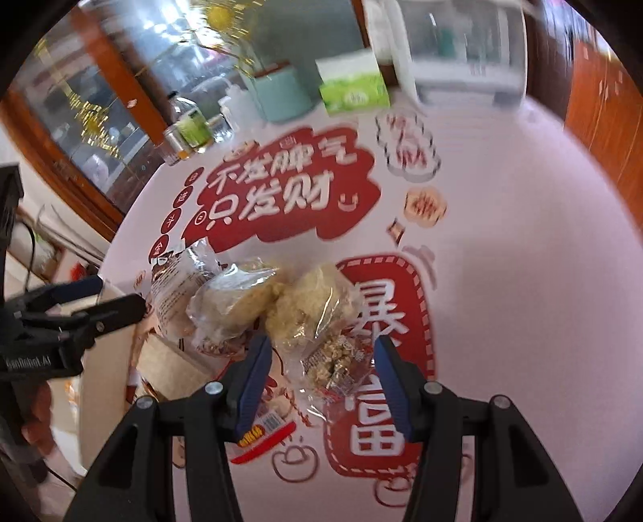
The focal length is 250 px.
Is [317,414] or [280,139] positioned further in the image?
[280,139]

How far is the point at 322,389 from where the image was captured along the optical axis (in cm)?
17.5

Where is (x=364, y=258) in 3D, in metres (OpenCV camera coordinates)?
(0.042, -0.018, 0.246)

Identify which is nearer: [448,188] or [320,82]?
[448,188]

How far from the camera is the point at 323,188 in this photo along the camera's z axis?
315 mm

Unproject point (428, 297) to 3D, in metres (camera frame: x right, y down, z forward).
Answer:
(0.096, 0.019, 0.208)

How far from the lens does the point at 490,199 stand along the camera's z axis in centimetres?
23.5

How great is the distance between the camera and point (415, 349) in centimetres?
19.0

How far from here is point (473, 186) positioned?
251mm

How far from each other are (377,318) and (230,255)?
202mm

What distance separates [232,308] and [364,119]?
1.303ft

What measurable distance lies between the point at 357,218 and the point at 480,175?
0.182 metres

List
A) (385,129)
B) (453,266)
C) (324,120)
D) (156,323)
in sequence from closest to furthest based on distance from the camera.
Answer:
(453,266)
(156,323)
(385,129)
(324,120)

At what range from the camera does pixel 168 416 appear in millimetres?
64

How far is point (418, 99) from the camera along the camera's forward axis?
1.084 feet

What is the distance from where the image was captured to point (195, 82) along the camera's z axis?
1.437ft

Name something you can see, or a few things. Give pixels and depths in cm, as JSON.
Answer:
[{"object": "red-edged wrapper", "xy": [261, 433], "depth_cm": 18.1}]

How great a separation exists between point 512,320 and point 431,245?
0.112 meters
